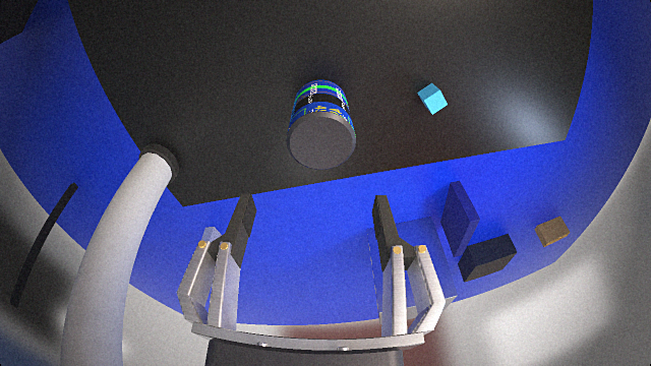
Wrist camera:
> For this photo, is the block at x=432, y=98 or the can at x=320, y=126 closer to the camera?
The can is closest.
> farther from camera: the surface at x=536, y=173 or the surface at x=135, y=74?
It's the surface at x=536, y=173.
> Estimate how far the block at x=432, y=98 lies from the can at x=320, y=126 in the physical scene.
175 millimeters
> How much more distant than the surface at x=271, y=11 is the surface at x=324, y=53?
It's 43 millimeters farther away.
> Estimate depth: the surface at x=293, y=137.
Looks like 232 millimeters.
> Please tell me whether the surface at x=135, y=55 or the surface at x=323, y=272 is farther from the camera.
The surface at x=323, y=272 sits farther back.
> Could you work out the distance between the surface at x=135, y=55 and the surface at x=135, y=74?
approx 34 millimeters
